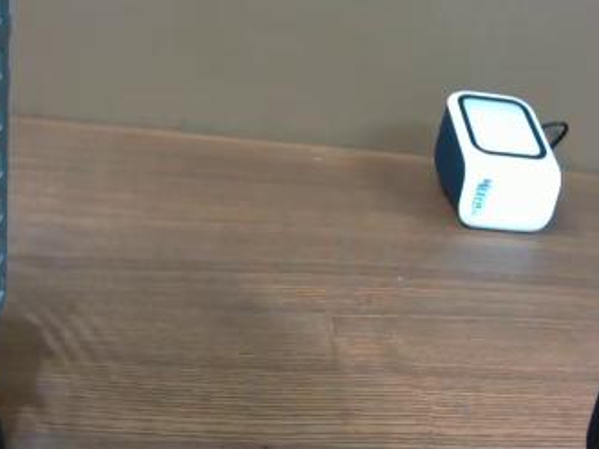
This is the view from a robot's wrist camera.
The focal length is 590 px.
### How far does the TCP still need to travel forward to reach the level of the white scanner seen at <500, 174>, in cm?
Approximately 39.1 cm

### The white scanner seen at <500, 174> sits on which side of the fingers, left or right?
Right

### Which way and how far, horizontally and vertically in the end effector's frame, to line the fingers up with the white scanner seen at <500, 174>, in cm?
Right by 17.3 cm and down by 12.0 cm

